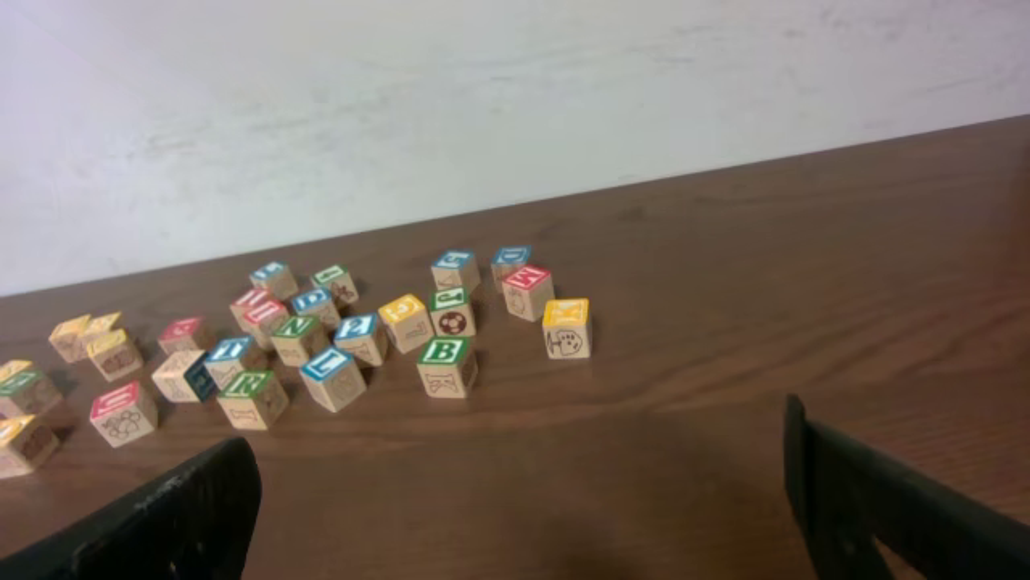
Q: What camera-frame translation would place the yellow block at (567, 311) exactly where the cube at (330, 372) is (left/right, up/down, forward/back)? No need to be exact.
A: left 16 centimetres, down 4 centimetres, back 1 centimetre
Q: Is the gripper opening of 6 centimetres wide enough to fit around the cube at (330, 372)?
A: yes
